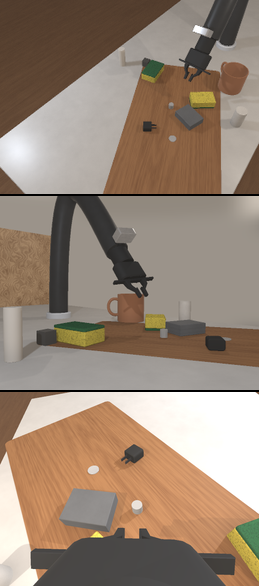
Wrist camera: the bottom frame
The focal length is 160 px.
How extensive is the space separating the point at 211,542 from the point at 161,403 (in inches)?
16.63

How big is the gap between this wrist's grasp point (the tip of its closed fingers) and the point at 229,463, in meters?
0.273

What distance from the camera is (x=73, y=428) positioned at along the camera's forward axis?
448 millimetres

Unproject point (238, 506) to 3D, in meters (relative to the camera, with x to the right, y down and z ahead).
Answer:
(0.182, 0.029, 0.262)

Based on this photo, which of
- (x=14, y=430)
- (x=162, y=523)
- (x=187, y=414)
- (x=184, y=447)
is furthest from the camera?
(x=14, y=430)

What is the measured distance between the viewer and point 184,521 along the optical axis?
256 mm

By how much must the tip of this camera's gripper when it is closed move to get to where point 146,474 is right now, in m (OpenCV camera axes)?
(0.032, -0.073, 0.163)

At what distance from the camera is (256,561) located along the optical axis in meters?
0.193

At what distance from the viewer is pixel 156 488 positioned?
0.299 meters

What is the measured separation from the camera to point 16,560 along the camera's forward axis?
0.248m

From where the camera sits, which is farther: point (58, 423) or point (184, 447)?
point (58, 423)

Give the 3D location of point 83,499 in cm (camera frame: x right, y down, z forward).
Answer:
(-7.8, 1.8, 26.9)

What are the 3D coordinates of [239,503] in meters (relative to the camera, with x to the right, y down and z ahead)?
(0.184, 0.025, 0.265)

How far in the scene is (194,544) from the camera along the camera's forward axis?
23.4 cm

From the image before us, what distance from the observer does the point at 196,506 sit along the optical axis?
0.270m

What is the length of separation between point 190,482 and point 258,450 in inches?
6.81

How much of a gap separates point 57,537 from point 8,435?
2.230m

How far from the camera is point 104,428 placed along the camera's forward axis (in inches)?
16.92

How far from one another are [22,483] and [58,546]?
181 millimetres

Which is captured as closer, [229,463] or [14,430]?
[229,463]

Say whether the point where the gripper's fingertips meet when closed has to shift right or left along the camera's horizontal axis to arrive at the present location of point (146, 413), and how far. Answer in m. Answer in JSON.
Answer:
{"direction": "right", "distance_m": 0.048}

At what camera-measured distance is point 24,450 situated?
0.411 metres

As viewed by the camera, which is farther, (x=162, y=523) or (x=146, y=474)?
(x=146, y=474)

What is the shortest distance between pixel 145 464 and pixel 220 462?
151mm

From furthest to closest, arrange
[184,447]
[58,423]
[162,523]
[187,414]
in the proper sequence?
[58,423] > [187,414] > [184,447] > [162,523]

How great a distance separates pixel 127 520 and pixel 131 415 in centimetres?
32.9
